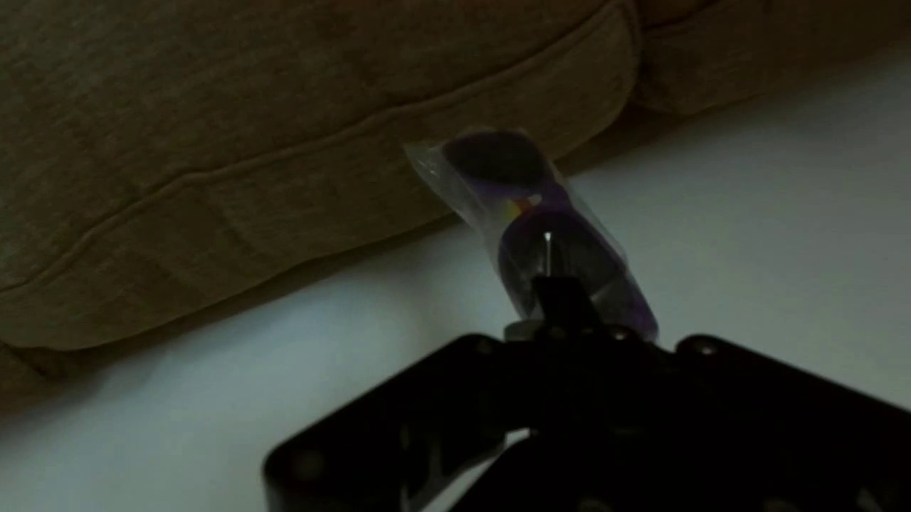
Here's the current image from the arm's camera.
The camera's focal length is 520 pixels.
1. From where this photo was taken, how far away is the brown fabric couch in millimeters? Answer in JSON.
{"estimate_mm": 332}
